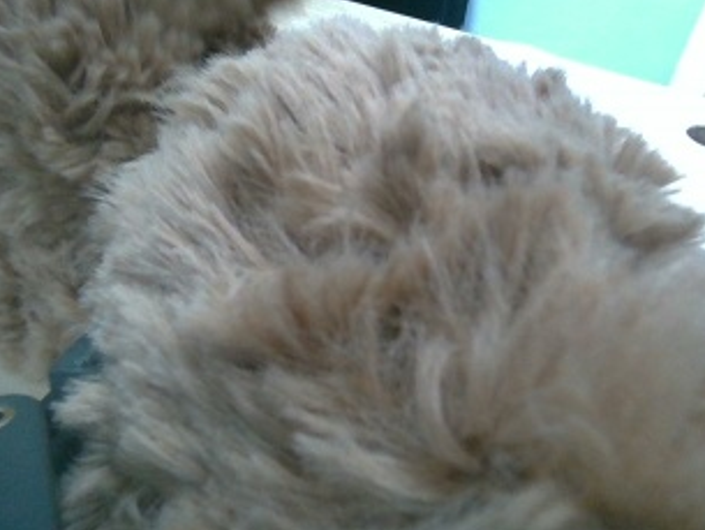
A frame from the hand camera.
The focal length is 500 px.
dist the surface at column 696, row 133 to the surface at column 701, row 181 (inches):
3.3
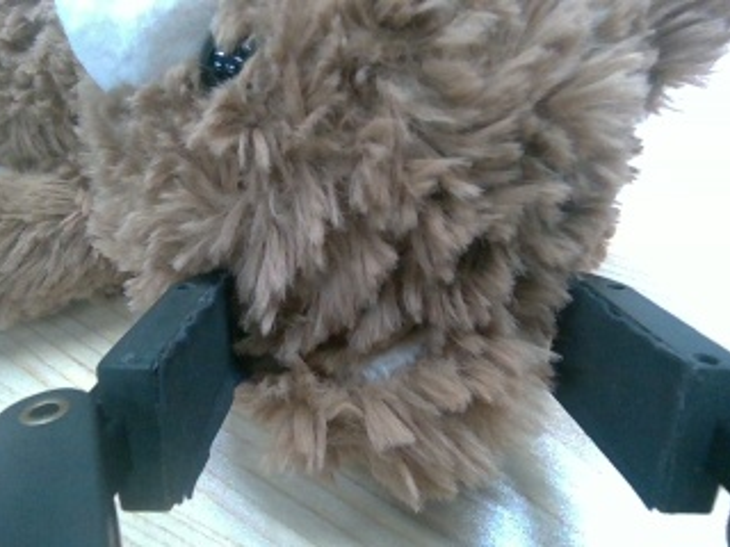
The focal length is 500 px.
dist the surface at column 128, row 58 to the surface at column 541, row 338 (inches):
3.2
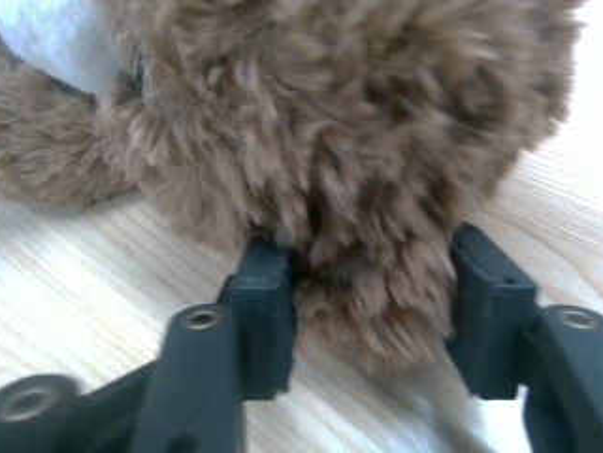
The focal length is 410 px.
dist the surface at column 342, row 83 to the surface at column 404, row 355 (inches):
2.2
